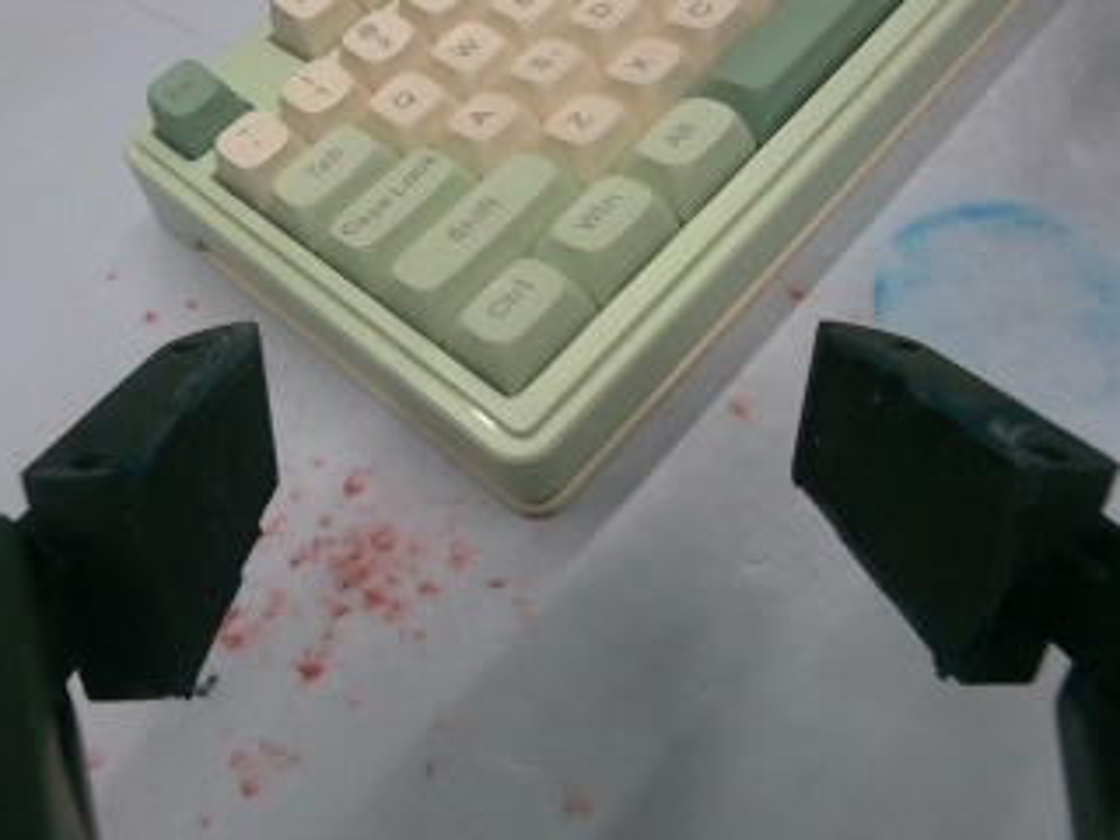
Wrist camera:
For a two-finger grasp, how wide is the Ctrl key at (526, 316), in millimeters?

22

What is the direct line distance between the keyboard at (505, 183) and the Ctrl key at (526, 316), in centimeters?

3.2

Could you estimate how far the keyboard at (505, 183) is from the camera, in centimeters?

14.3

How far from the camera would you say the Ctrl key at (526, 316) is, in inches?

5.0

